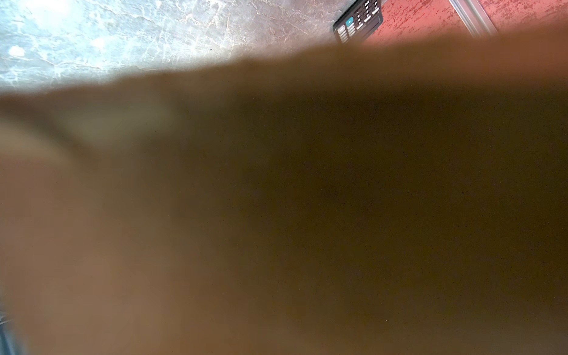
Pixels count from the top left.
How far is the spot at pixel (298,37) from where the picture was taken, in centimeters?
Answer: approx. 40.3 cm
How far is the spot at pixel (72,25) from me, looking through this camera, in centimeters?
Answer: approx. 15.2 cm
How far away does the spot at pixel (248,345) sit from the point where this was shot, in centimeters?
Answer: approx. 8.1 cm
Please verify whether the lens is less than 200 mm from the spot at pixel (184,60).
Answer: nope
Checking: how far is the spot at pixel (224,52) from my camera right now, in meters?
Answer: approx. 0.293 m
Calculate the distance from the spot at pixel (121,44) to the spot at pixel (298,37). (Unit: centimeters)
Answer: approx. 31.5 cm
